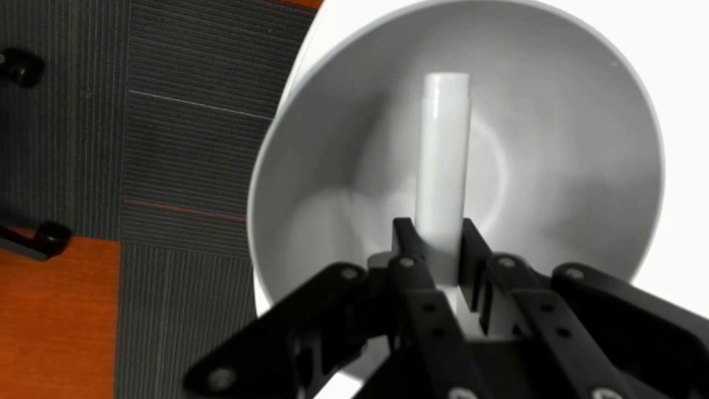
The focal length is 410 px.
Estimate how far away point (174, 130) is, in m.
0.883
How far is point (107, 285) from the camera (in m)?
0.980
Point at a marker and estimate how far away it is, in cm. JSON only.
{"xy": [445, 150], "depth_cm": 14.4}
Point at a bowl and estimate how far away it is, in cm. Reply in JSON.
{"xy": [603, 133], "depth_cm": 18.1}
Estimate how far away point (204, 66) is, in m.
0.852
